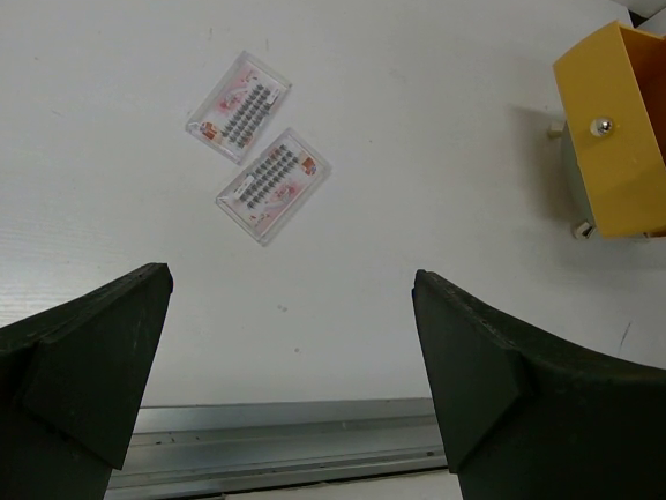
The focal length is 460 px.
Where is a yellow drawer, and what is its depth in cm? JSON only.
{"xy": [621, 69], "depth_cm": 46.1}
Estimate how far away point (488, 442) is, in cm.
8.9
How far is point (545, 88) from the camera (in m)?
0.685
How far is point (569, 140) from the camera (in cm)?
64.4
